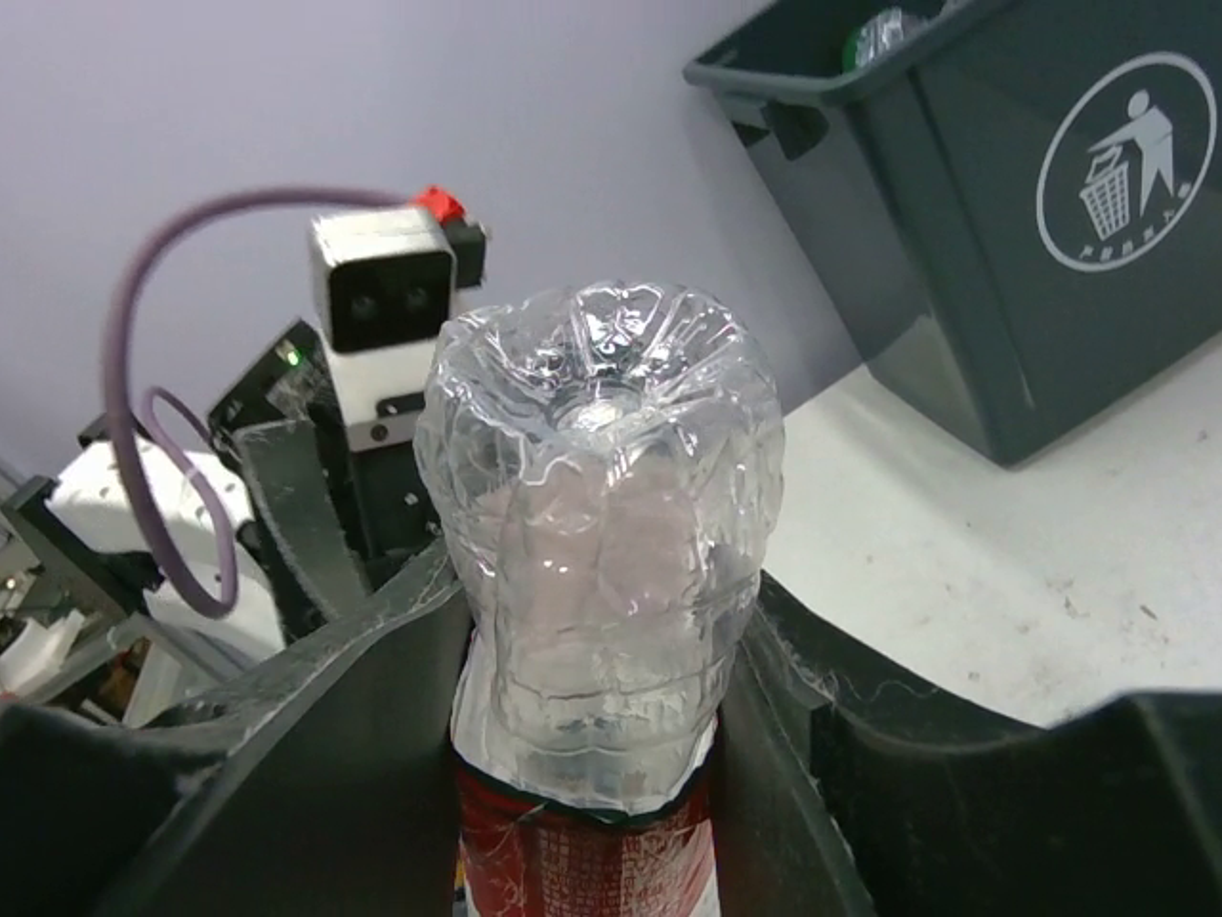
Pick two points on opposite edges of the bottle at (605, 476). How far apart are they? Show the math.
Physical span ≈ 7.1 cm
Opposite edges: (578, 289), (653, 809)
Apparent span = √((653 - 578)² + (809 - 289)²) = 525 px
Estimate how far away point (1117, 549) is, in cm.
54.5
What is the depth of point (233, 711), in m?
0.07
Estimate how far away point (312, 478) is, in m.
0.25
